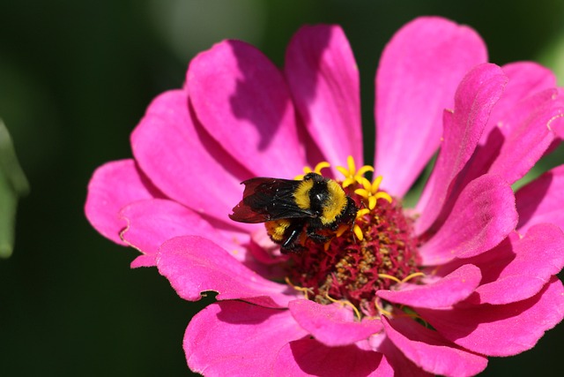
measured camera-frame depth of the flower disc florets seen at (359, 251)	7.3 inches.
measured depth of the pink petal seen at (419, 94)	7.9 inches.
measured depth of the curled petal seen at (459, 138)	7.1 inches.
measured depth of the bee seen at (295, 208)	6.9 inches.
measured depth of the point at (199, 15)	10.2 inches.
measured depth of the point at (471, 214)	6.9 inches.
